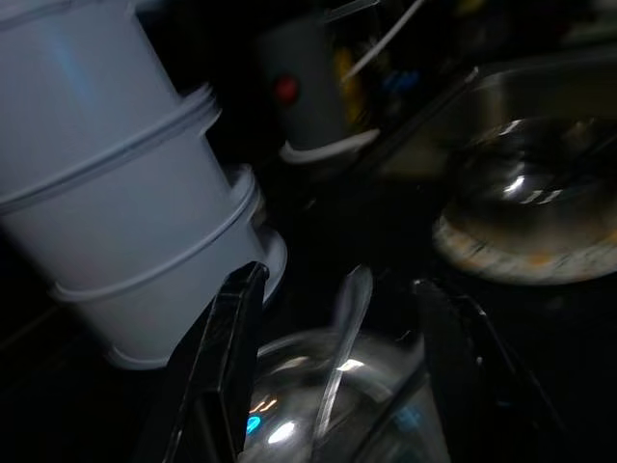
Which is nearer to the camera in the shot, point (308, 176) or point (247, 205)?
point (247, 205)

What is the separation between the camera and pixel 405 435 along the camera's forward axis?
0.200 meters

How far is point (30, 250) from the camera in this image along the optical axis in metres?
0.295

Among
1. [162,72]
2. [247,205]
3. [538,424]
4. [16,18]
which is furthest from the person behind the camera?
[247,205]

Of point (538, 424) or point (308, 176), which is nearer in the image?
point (538, 424)

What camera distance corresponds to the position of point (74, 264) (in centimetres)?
30.0

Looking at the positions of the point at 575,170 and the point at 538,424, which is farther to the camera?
the point at 575,170

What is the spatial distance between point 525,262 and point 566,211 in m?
0.053

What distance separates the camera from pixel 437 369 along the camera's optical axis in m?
0.090

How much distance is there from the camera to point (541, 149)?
1.230 ft

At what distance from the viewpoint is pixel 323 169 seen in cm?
61.9

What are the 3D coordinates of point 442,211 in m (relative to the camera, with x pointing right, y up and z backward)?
(0.153, 0.019, -0.449)

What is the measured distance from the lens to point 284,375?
255 mm

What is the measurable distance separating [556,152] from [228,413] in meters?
0.402

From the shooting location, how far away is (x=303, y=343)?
274 mm

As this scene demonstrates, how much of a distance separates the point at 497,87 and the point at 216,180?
2.477 ft

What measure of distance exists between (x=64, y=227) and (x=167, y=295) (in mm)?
95

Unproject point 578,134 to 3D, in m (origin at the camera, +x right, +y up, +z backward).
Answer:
(0.253, 0.088, -0.363)

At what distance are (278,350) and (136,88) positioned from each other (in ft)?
0.705

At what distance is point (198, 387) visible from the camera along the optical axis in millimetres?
67

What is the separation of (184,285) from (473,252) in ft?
0.869

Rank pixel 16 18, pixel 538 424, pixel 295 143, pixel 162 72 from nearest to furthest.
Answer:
pixel 538 424 → pixel 16 18 → pixel 162 72 → pixel 295 143

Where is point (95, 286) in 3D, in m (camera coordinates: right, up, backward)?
(-0.173, -0.047, -0.313)
